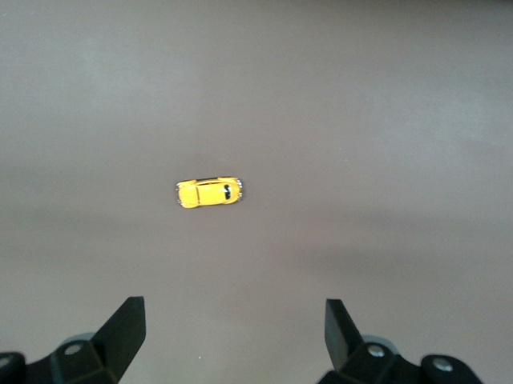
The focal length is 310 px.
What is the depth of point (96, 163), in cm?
54.5
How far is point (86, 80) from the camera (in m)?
0.519
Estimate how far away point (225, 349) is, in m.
0.611
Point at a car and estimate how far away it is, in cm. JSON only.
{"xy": [198, 192], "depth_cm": 52.2}
